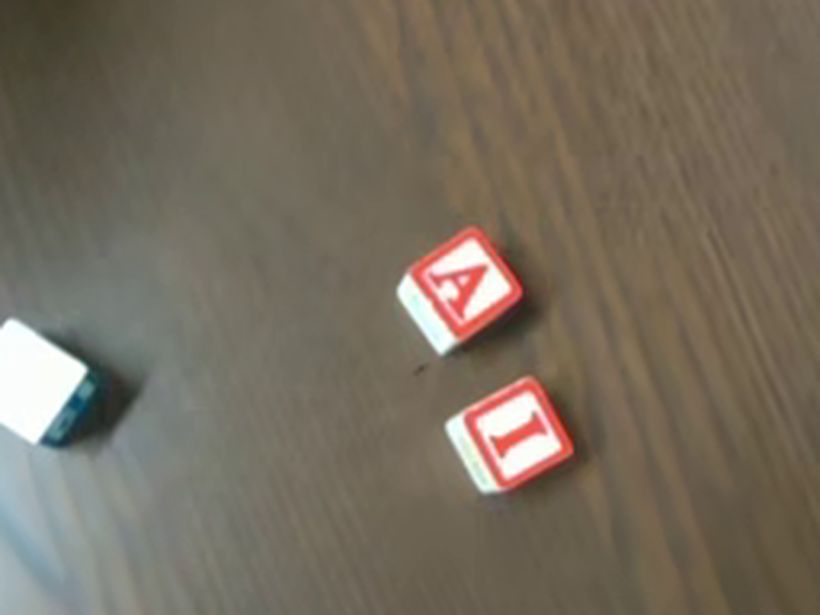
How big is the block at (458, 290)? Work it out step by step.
Physical size ≈ 3.7 cm
Edges: (415, 320), (505, 259)
Apparent size = √((505 − 415)² + (320 − 259)²) = 109 px
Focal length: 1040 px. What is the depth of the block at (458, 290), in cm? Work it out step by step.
Depth = focal length × physical size ÷ apparent size = 1040 × 3.7 ÷ 109 = 35.3 cm
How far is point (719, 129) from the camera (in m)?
0.406
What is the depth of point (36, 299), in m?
0.367
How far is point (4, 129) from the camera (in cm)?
37.2
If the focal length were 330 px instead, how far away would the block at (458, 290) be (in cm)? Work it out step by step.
Depth = focal length × physical size ÷ apparent size = 330 × 3.7 ÷ 109 = 11.2 cm
